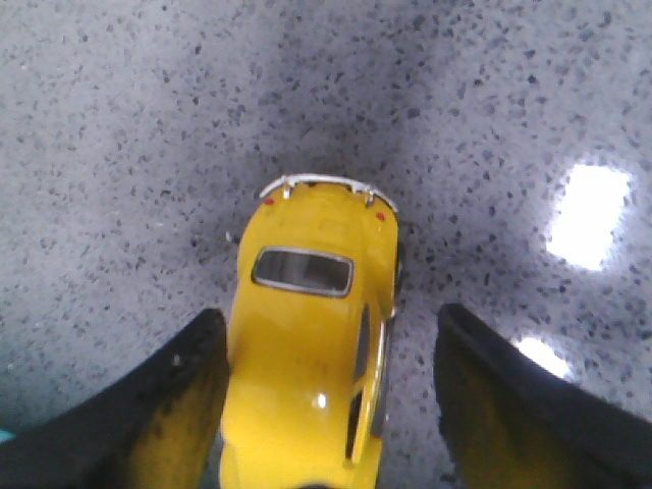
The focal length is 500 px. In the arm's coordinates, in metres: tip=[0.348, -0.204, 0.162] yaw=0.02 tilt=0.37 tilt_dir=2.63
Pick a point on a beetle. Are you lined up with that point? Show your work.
Beetle: at (311, 347)
Going straight down, the gripper lands at: (328, 361)
Gap right in the picture: about -0.005 m
Gap up in the picture: about 0.003 m
Picture right, in the arm's axes = (cos(yaw), sin(yaw)) = (cos(0.02), sin(0.02)) = (1.000, 0.020)
Picture up, in the arm's axes = (-sin(yaw), cos(yaw)) = (-0.020, 1.000)
Move = gap right * picture right + gap up * picture up = -0.005 * (1.000, 0.020) + 0.003 * (-0.020, 1.000) = (-0.005, 0.003) m
Goal = tip + move = (0.348, -0.204) + (-0.005, 0.003) = (0.343, -0.201) m
Distance to move = sqrt((-0.005)^2 + 0.003^2) = 0.006 m
Lined up (within 0.02 m)? 0.006 < 0.02, so yes
